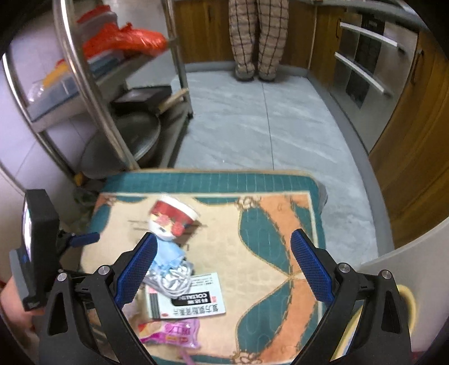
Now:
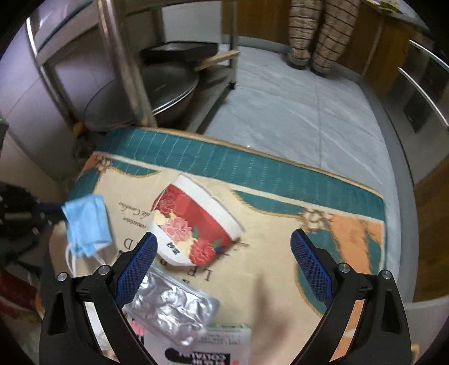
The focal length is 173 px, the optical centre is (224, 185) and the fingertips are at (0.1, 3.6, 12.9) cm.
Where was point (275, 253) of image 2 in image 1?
[224, 227]
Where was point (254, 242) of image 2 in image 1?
[211, 223]
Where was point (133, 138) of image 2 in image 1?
[127, 180]
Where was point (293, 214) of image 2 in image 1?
[232, 203]
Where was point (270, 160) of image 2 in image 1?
[213, 173]
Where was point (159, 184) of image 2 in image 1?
[150, 204]
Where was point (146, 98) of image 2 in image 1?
[129, 152]
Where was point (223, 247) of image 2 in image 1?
[193, 230]
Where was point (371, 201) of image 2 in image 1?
[295, 181]
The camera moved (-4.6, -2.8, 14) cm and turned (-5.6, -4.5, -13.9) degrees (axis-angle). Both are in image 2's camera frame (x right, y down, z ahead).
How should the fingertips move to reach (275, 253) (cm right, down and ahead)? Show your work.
Same point in image 1: (224, 227)
Lens distortion: too large to triangulate
Depth by eye ≈ 17.3 cm
Right of the camera ≈ 5.5 cm
Down from the camera ≈ 7.4 cm
From the fingertips = (right, down, depth) - fingertips = (5.5, 7.4, 17.3) - (0.1, 3.6, 12.9) = (5.4, 3.8, 4.4) cm
If I closed now, would that point be between the fingertips? no
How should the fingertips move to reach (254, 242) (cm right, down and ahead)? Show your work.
Same point in image 1: (211, 223)
Lens distortion: small
With the camera's turn undone = (211, 223) rotated by (5.6, 4.5, 13.9) degrees = (218, 203)
Disparity in y = 203 - 242 = -39 px
Pixels from centre = 203 - 185 = 18 px
Depth = (focal length * move down - pixels from centre * move ahead) / disparity = (173 * (-2.8) - 18 * 14) / (-39) = (-484.4 - 252) / (-39) = -736.4 / (-39) = 18.9 cm
Right of the camera ≈ 3.5 cm
Down from the camera ≈ 6.6 cm
From the fingertips = (right, down, depth) - fingertips = (3.5, 6.6, 18.9) - (0.1, 3.6, 12.9) = (3.4, 3.0, 6.0) cm
If I closed now, would that point be between the fingertips? no
